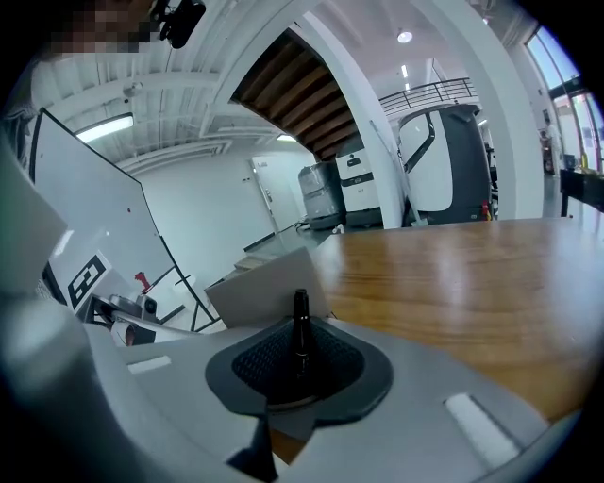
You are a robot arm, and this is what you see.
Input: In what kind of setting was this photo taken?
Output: An indoor workshop or industrial-style workspace
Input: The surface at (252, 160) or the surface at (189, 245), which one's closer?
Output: the surface at (189, 245)
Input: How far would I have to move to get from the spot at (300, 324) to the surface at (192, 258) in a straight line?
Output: 2.96 m
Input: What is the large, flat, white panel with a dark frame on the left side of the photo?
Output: A whiteboard
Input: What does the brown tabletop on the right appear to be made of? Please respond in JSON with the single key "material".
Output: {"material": "wood"}
